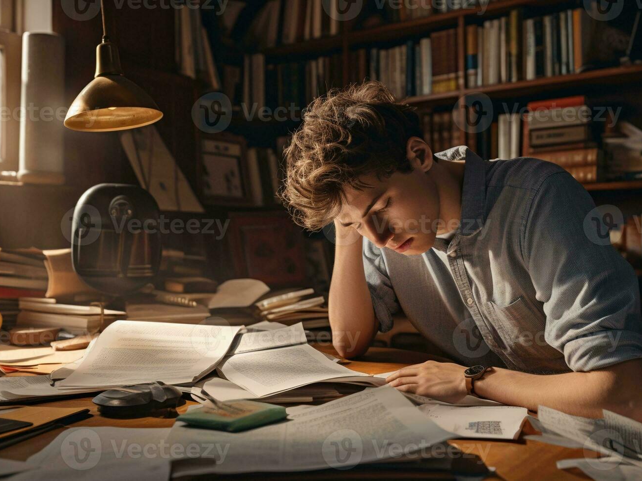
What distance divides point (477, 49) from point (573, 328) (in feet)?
5.84

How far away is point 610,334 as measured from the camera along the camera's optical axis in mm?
847

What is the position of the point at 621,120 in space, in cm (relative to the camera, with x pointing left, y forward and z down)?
(-118, 228, -47)

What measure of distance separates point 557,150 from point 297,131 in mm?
1411

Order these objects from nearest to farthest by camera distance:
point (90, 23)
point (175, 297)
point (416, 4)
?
point (175, 297) < point (90, 23) < point (416, 4)

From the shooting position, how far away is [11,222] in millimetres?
1843

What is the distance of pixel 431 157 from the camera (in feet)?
3.72

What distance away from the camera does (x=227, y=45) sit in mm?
2753

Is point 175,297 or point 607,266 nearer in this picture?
point 607,266

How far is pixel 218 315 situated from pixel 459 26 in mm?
1620

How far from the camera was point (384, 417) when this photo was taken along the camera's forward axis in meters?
0.70

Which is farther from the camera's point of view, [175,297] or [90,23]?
[90,23]

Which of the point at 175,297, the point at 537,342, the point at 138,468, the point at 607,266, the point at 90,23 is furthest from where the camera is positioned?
the point at 90,23

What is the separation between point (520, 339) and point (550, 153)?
1.30m

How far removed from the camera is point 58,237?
1.99 meters

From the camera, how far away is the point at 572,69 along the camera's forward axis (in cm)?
221

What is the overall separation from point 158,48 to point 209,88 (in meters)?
0.28

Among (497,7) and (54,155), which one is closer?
(54,155)

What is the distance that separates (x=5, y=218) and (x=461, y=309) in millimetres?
1435

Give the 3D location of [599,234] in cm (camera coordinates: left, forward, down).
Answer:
(-46, 96, -1)

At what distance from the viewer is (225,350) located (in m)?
1.14

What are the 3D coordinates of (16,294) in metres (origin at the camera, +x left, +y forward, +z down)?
(0.82, 1.54, 0.14)

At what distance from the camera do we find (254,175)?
2678mm
